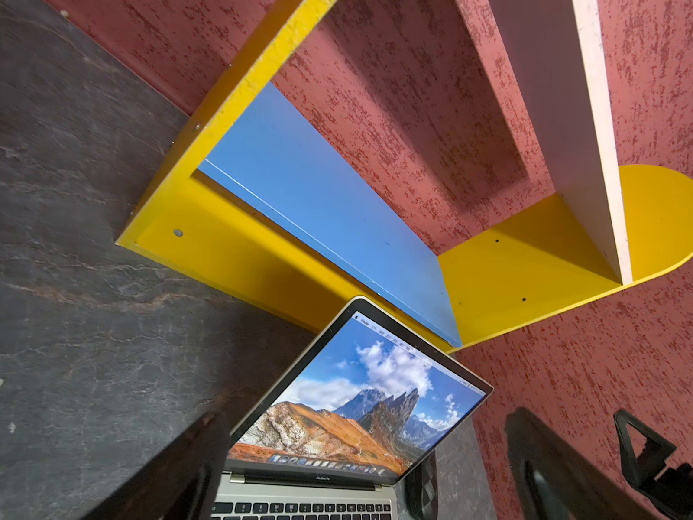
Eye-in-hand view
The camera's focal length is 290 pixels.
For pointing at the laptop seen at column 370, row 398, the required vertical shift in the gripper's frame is down.
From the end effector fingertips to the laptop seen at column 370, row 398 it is 223 millimetres.
